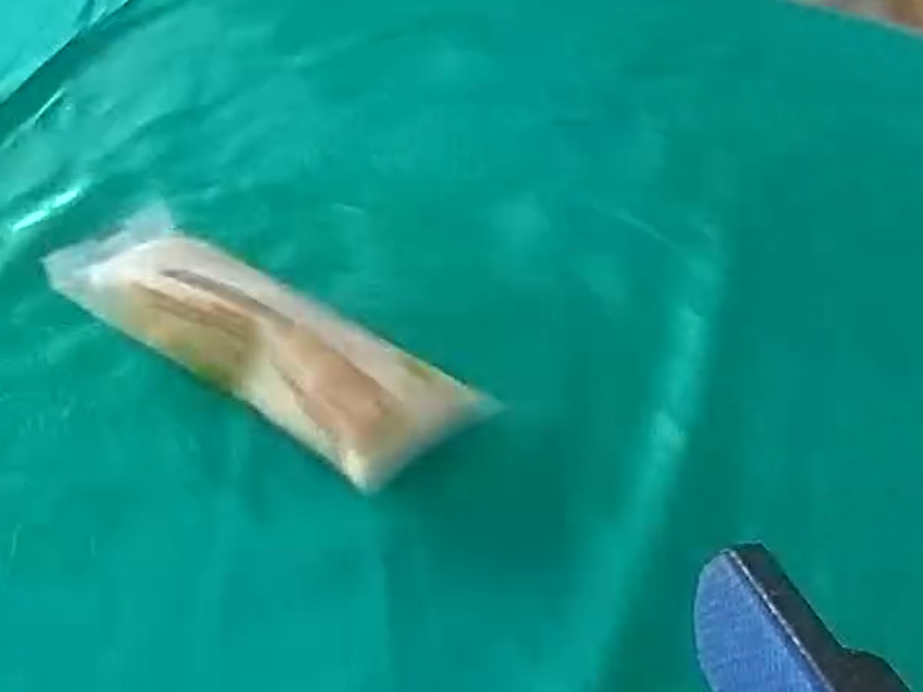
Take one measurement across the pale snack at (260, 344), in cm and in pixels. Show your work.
Real size: about 2.5 cm
Edges: (232, 394), (292, 290)
Apparent size = sqrt((292 - 232)^2 + (394 - 290)^2) = 120 px
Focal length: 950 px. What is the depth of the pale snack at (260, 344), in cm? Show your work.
Distance from the camera = focal length * real size / apparent size = 950 * 2.5 / 120 = 19.8 cm
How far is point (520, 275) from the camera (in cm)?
23.1
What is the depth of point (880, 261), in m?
0.229
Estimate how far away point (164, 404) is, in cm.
20.8
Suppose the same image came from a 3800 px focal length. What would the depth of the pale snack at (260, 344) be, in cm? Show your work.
Distance from the camera = focal length * real size / apparent size = 3800 * 2.5 / 120 = 79.2 cm
